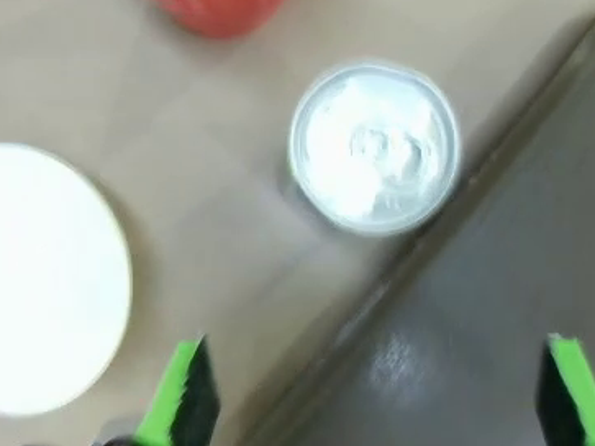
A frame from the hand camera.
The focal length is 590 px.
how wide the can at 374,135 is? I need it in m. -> 0.05 meters
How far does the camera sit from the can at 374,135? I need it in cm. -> 17 centimeters
